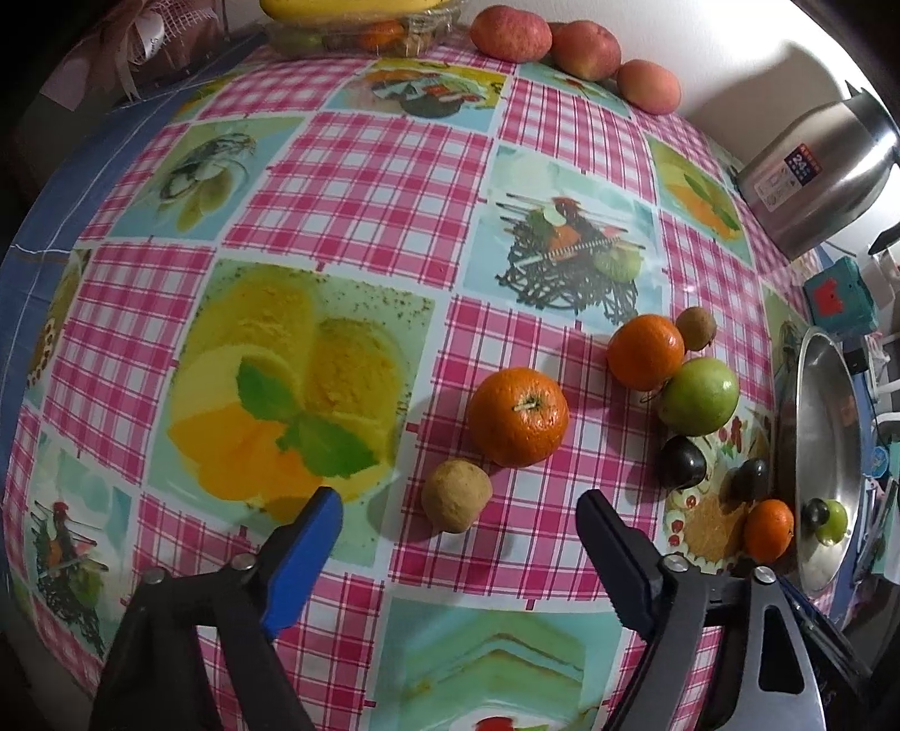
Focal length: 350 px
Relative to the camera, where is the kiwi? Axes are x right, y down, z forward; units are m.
0.127, -0.036, 0.148
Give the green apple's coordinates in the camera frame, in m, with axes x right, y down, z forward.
0.107, 0.000, 0.125
